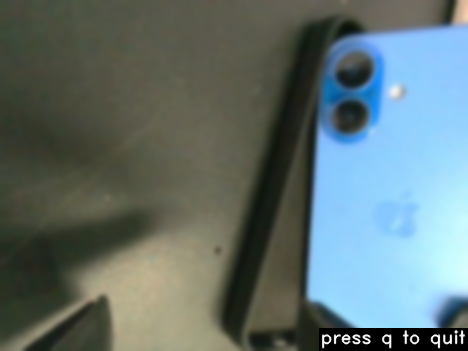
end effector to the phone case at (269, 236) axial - 4.6 cm
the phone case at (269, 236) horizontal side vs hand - right
